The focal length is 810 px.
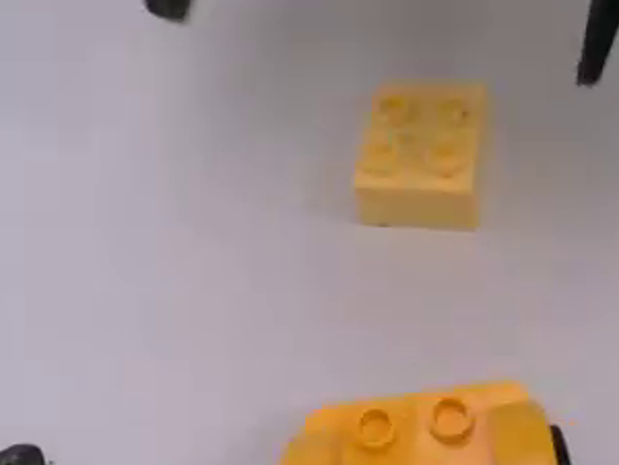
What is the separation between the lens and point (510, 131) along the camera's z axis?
23.4cm

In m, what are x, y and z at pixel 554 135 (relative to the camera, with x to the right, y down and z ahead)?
(0.072, -0.029, 0.230)

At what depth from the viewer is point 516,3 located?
0.263 meters

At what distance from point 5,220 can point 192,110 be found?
6.5 centimetres

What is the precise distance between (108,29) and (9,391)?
136mm

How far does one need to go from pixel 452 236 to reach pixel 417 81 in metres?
0.060

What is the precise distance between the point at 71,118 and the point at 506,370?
0.552 ft

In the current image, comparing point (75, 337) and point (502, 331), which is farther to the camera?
point (75, 337)

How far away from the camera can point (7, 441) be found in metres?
0.220

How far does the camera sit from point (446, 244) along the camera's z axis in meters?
0.219

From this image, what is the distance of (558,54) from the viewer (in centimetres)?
24.6

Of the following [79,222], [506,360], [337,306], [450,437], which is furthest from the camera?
[79,222]

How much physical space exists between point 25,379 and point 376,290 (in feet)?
0.315

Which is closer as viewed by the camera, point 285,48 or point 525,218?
point 525,218

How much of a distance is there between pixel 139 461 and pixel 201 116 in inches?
4.35

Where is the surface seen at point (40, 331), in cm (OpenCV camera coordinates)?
(-7.3, 2.7, 23.6)

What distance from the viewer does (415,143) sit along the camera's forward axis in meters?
0.215

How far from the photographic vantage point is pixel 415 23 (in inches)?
10.54

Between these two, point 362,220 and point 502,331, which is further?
point 362,220

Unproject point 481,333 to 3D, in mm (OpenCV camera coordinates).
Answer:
(44, 26, 203)

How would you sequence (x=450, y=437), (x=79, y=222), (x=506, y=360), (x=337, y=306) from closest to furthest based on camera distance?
(x=450, y=437) → (x=506, y=360) → (x=337, y=306) → (x=79, y=222)

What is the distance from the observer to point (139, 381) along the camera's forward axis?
22.0 centimetres

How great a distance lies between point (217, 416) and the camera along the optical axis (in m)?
0.209
